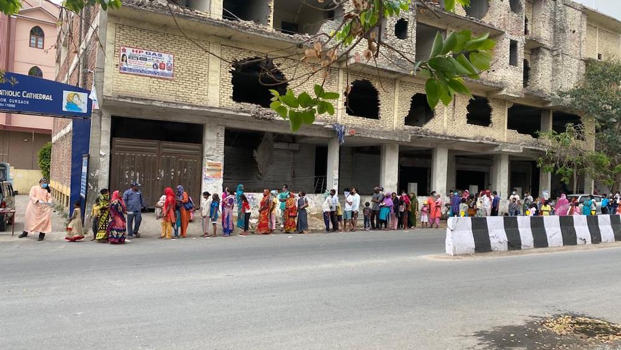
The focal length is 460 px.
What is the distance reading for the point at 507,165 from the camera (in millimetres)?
23531

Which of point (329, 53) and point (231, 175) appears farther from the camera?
point (231, 175)

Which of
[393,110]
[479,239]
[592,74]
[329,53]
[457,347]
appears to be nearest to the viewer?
[329,53]

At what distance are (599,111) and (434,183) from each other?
31.3 ft

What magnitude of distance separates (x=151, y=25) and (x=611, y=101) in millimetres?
21502

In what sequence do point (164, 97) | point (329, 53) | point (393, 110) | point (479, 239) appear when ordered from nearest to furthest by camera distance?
point (329, 53), point (479, 239), point (164, 97), point (393, 110)

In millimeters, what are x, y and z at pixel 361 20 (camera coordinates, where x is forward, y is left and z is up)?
(3855, -425, 1298)

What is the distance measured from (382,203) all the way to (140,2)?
9855 millimetres

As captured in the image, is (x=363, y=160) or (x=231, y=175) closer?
(x=231, y=175)

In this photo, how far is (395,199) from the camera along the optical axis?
16656mm

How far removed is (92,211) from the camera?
12.5 meters

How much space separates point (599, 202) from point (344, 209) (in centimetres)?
1194

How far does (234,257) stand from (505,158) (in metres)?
18.5

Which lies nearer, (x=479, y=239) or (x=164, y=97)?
(x=479, y=239)

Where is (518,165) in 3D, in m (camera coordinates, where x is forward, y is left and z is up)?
(31.19, -14.10, 0.63)

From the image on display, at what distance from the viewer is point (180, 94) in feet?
47.7

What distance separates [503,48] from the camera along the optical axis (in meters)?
21.7

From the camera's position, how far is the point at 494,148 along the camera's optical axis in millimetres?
22406

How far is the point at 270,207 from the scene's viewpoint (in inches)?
564

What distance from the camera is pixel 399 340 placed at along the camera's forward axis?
14.6 feet

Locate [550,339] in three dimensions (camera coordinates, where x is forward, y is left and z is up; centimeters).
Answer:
(464, -243, -166)

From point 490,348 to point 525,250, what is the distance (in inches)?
293

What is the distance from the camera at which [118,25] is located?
13570mm
